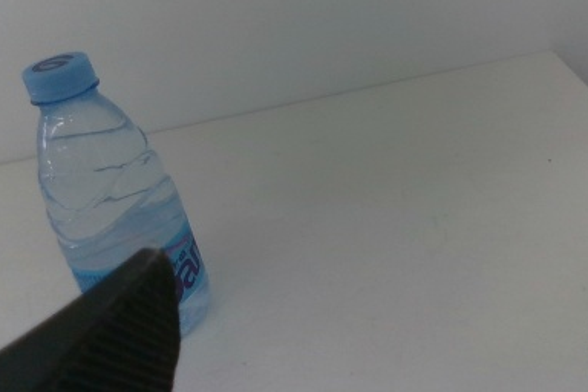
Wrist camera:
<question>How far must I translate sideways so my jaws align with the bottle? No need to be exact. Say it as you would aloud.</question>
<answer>left by twelve centimetres</answer>
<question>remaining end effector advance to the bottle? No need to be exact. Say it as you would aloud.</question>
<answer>twenty centimetres</answer>
